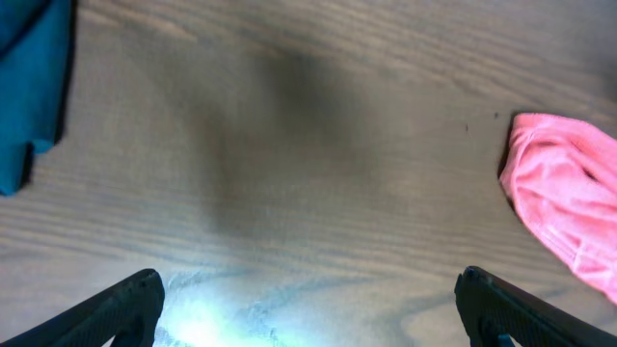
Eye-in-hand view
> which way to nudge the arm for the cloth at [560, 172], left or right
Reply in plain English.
I'm going with right.
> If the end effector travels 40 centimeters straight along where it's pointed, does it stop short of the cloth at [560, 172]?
No
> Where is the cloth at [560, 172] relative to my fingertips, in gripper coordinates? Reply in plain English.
It's 24.5 centimeters to the right, 6.0 centimeters down and 20.4 centimeters forward in the gripper's frame.
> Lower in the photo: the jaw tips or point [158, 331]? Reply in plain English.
In the photo, point [158, 331] appears lower than the jaw tips.
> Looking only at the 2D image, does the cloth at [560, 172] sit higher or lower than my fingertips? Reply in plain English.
The cloth at [560, 172] is higher in the 2D image.
